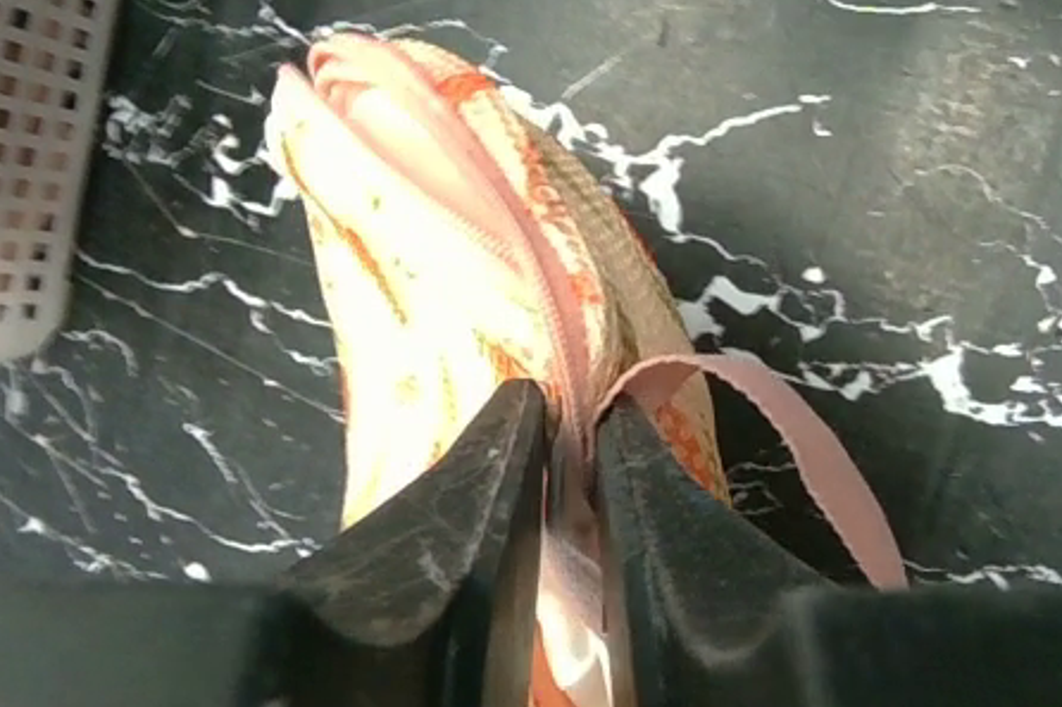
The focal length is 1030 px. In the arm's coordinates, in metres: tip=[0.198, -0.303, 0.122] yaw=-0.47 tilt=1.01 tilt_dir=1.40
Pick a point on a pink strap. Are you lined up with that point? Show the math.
Pink strap: at (653, 379)
Going straight down, the gripper lands at: (777, 388)
Offset right in the picture ≈ 0.013 m, after correcting for the viewing angle (in raw pixels, the point is left of the landing spot)
Offset up in the picture ≈ 0.005 m
Picture right, in the arm's axes = (cos(yaw), sin(yaw)) = (cos(-0.47), sin(-0.47)) = (0.892, -0.453)
Picture up, in the arm's axes = (-sin(yaw), cos(yaw)) = (0.453, 0.892)
Move = offset right × picture right + offset up × picture up = 0.013 × (0.892, -0.453) + 0.005 × (0.453, 0.892) = (0.014, -0.001) m
New position = tip + move = (0.198, -0.303) + (0.014, -0.001) = (0.212, -0.304) m
Length of the move = √(0.014² + (-0.001)²) = 0.014 m
Lined up (within 0.02 m)? 0.014 < 0.02, so yes
